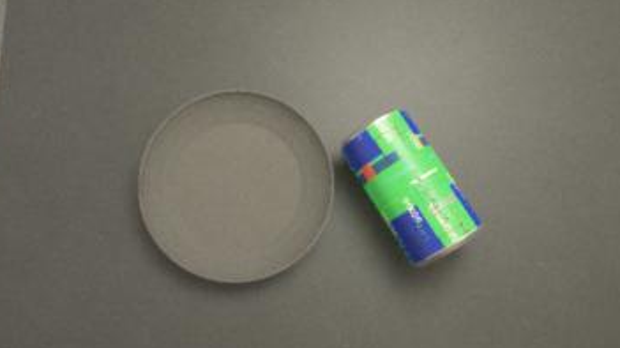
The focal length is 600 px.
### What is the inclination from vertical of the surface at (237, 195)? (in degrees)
Approximately 90 deg.

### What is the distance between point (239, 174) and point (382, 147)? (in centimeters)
Approximately 13.4 centimetres.

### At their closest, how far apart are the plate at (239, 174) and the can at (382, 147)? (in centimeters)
Approximately 1.1 centimetres.

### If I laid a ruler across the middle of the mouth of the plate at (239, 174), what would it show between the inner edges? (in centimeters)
Approximately 16.8 centimetres.

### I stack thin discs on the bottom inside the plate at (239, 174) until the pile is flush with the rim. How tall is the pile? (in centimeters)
Approximately 1.6 centimetres.

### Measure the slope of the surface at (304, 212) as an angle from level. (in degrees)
Approximately 20 deg.

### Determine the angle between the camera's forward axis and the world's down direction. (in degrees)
Approximately 13 deg.

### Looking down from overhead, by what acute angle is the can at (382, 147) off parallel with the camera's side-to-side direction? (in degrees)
Approximately 59 deg.

